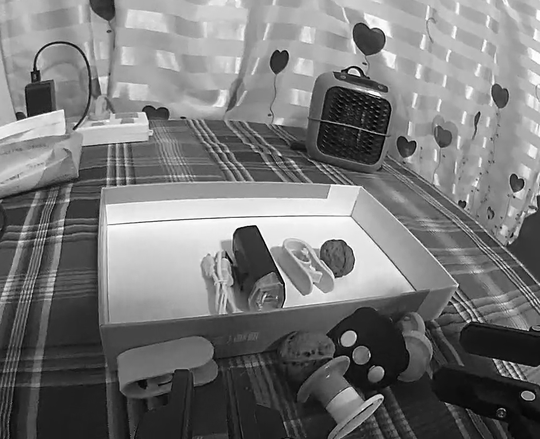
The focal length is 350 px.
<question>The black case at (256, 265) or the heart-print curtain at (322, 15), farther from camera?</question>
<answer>The heart-print curtain is farther.</answer>
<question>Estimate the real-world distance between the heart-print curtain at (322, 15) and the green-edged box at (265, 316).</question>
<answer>Somewhere around 56.9 cm.</answer>
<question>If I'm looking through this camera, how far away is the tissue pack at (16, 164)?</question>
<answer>I'd estimate 28.6 cm.</answer>
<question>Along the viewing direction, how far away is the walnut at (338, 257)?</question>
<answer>Depth: 25.6 cm.</answer>
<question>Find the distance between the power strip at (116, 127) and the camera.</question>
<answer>Somewhere near 43.6 cm.</answer>
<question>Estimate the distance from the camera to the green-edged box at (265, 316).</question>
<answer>About 17.4 cm.</answer>
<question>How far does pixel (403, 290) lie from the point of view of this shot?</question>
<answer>I'd estimate 27.4 cm.</answer>
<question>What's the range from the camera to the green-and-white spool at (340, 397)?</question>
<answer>Depth: 15.0 cm.</answer>
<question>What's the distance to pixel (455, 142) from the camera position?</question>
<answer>I'd estimate 75.1 cm.</answer>
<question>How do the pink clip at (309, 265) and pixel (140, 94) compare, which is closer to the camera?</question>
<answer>Pretty sure it's the pink clip at (309, 265).</answer>
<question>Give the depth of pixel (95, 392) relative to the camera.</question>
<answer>Looks like 14.5 cm.</answer>
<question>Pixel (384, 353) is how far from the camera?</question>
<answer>18.6 cm.</answer>
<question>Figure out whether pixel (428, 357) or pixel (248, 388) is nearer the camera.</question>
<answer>Pixel (248, 388) is the nearer one.</answer>
